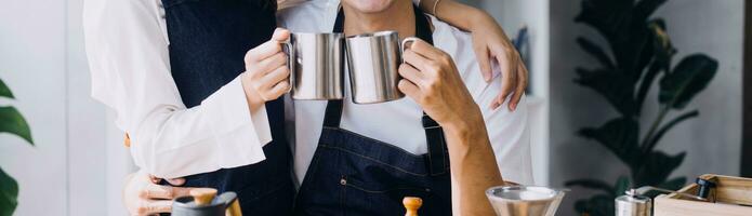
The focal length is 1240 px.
deeper of the second stainless steel milk pitcher located at 376,66 and point 275,174: Point 275,174.
the pitcher handle located at 290,61 depth (from camera): 1.59 m.
sensor-to-point 170,35 distance: 1.77 m.
point 438,69 depth (from camera): 1.63 m.
point 292,50 depth: 1.57 m.
